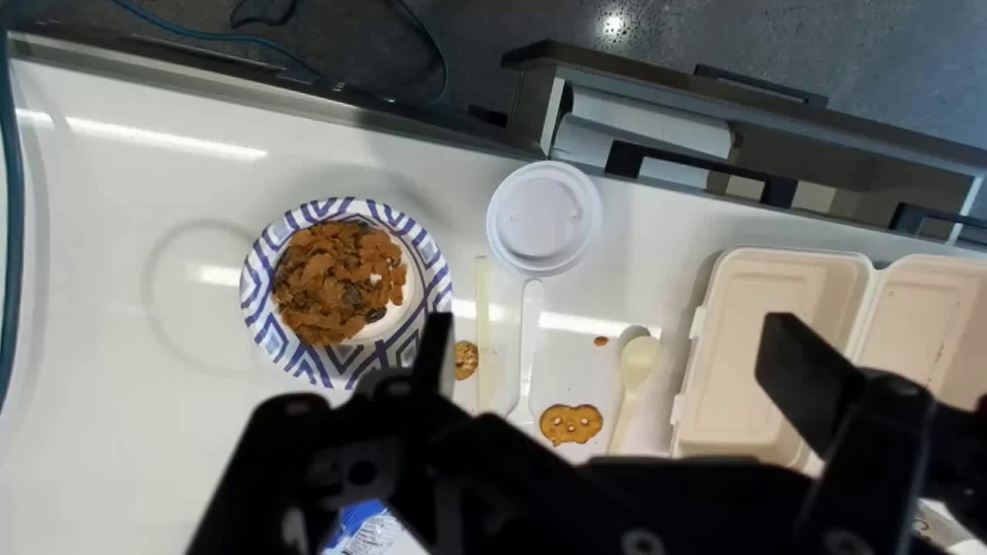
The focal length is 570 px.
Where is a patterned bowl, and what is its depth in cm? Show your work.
Position in the image: (382, 348)
Opposite edges: (284, 371), (397, 211)
Apparent size = √((397 - 284)² + (371 - 211)²) = 196 px
Physical size ≈ 14.8 cm
Distance = focal length × physical size / apparent size = 570 × 14.8 / 196 = 43.0 cm
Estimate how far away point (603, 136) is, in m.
0.52
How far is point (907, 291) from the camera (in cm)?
53.7
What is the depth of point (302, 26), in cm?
109.4
